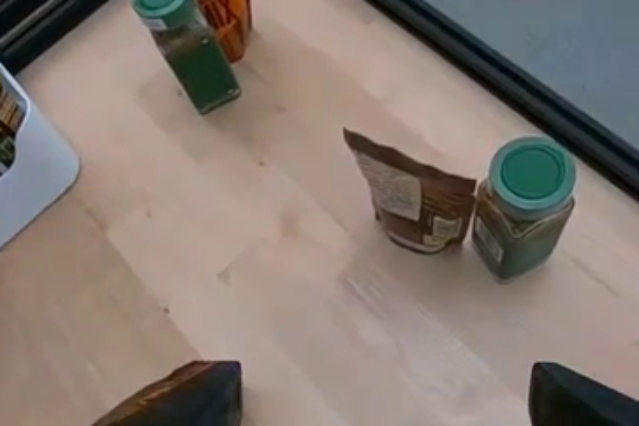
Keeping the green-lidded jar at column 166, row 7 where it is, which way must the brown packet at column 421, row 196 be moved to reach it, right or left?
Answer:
left
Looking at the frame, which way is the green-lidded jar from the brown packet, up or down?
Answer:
up
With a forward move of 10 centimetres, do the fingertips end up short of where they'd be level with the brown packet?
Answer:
Yep.
